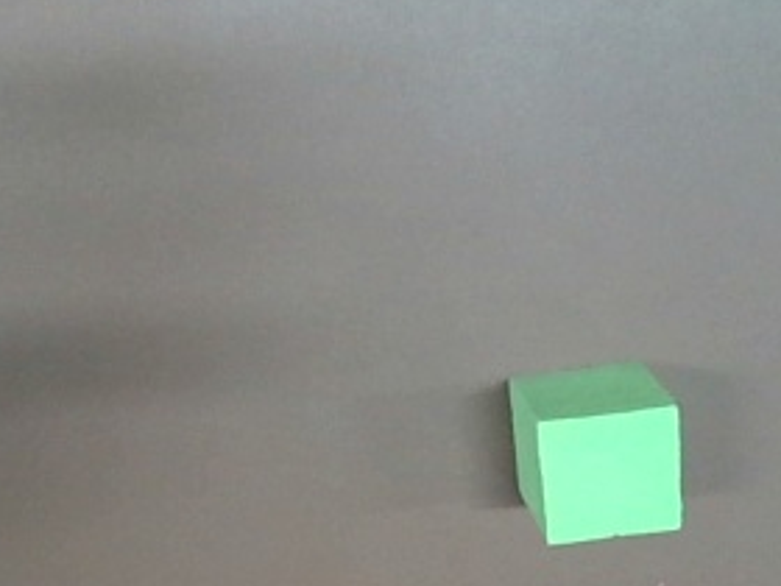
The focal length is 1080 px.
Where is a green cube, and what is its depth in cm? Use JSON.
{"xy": [595, 453], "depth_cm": 45.8}
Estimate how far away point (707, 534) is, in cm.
53.5
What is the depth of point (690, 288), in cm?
49.0
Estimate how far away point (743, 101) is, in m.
0.460
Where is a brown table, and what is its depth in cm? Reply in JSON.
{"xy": [213, 160], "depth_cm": 47.8}
